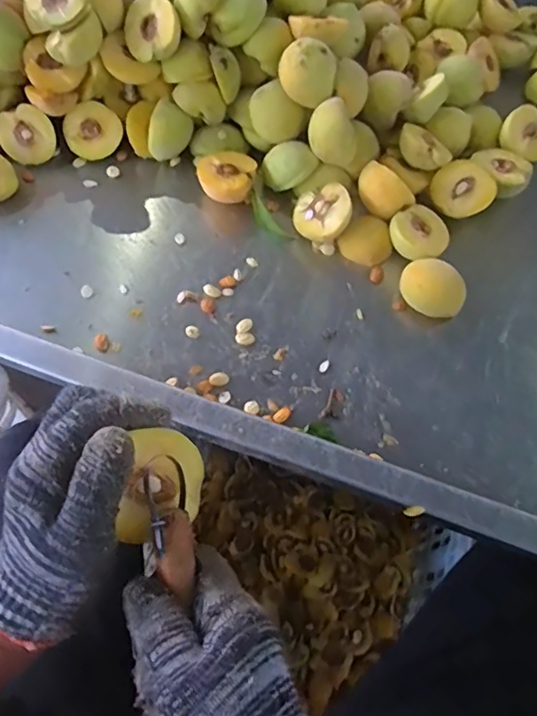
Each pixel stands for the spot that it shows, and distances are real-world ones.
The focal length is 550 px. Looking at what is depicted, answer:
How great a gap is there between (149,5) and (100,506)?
523 millimetres

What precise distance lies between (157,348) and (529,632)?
0.388m

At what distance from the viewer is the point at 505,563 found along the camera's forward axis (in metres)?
0.461

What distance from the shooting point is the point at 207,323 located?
1.714ft

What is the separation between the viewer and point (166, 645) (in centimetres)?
25.2

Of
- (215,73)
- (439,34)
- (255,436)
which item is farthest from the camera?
(439,34)

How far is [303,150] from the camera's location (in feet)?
1.872

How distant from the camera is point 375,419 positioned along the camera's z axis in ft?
1.599

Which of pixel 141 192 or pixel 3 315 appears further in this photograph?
pixel 141 192

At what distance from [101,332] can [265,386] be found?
0.165 m

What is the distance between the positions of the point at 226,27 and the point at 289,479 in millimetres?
589

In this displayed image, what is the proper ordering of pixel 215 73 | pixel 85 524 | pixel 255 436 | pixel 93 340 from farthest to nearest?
pixel 215 73 > pixel 93 340 > pixel 255 436 > pixel 85 524

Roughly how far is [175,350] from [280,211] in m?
0.201

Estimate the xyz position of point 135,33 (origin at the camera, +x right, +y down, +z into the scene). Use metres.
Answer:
(-0.138, -0.336, 0.565)

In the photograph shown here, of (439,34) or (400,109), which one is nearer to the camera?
(400,109)

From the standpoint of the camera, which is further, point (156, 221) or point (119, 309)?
point (156, 221)

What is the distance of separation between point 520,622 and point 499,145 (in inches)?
19.06

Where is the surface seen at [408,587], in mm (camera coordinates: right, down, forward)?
(184, 302, 716)

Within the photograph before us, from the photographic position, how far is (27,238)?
574mm

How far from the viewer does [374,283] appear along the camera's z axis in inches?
21.78

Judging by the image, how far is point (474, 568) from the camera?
1.594 feet

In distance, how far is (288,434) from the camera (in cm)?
41.9

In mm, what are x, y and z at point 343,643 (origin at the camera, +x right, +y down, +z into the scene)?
(93, 354, 677)
